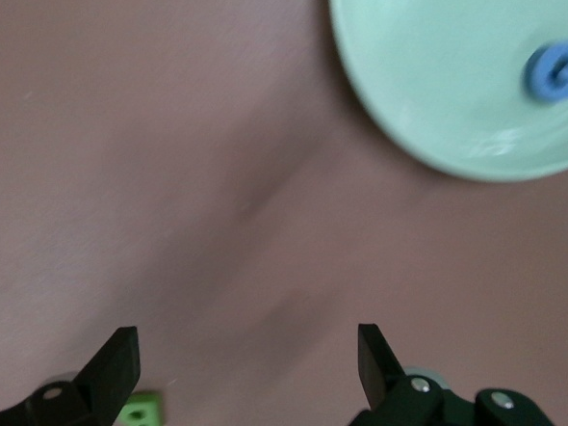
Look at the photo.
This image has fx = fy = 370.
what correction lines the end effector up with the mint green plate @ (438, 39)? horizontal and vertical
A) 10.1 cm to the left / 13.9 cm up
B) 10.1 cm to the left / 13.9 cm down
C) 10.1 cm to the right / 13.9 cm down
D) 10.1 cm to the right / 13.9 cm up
D
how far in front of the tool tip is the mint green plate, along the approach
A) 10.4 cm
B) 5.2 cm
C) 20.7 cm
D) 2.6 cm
B
